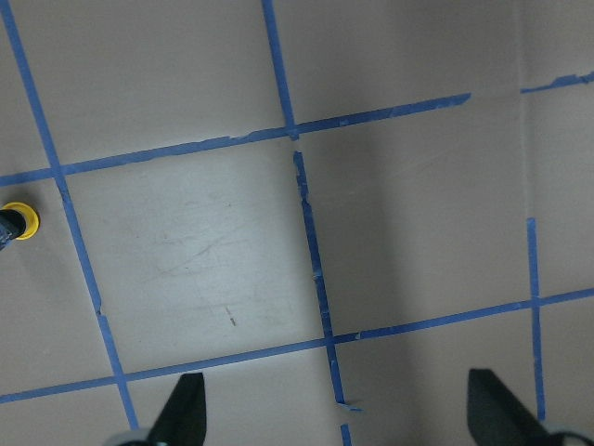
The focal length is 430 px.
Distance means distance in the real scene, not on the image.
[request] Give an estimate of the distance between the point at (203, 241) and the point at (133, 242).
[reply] 2.8 in
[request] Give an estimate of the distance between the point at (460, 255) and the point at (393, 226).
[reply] 3.3 in
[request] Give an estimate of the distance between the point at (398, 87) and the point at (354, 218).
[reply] 5.4 in
